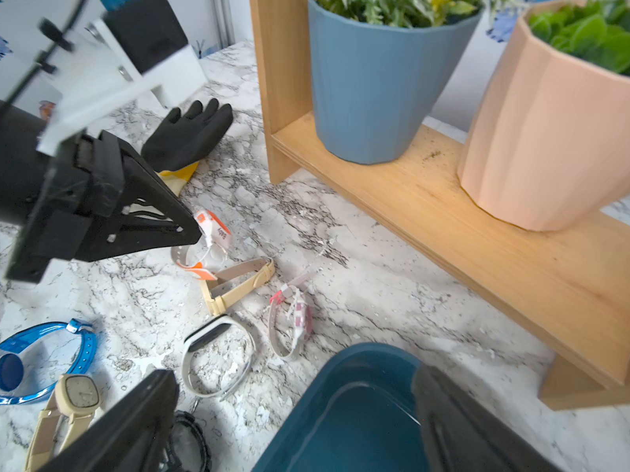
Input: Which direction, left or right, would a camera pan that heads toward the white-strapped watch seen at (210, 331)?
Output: left
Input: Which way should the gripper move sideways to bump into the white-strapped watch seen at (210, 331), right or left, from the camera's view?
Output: left
